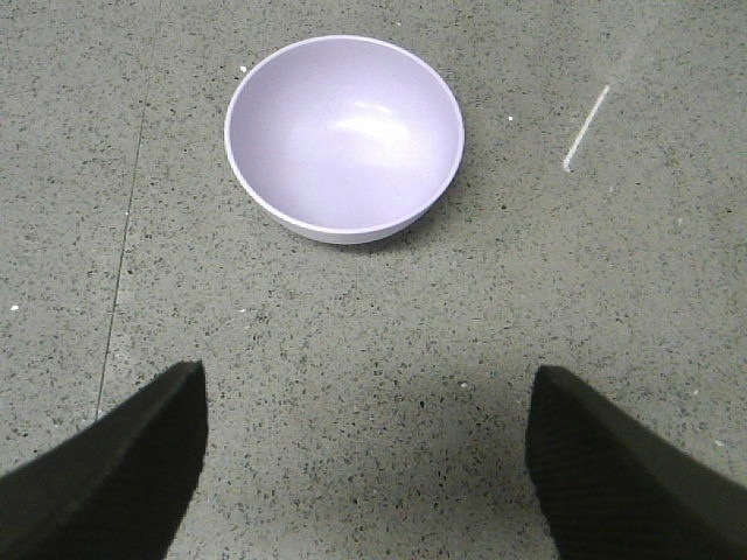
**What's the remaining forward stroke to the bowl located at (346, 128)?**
28.1 cm from the fingertips.

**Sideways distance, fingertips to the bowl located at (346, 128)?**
It comes to 1.5 cm to the left.

